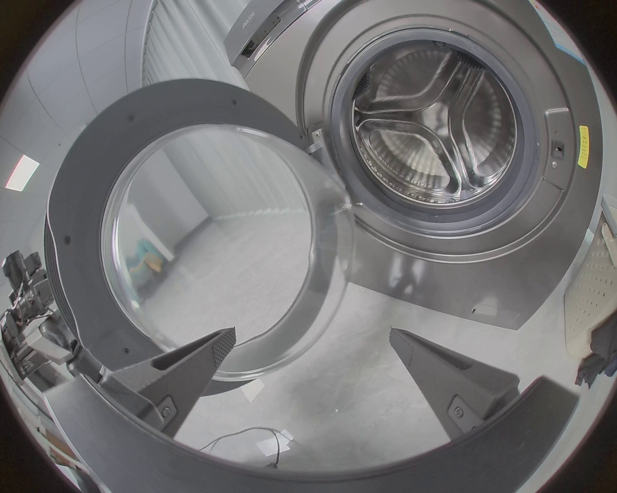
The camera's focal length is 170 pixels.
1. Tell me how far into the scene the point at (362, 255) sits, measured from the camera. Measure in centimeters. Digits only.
44.8
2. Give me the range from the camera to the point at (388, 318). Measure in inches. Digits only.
18.5
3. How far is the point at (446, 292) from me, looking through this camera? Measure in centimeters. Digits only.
32.4
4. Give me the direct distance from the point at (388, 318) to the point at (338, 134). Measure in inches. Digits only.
20.2
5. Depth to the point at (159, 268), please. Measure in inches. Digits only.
72.0
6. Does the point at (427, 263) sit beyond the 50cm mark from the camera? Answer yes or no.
No.
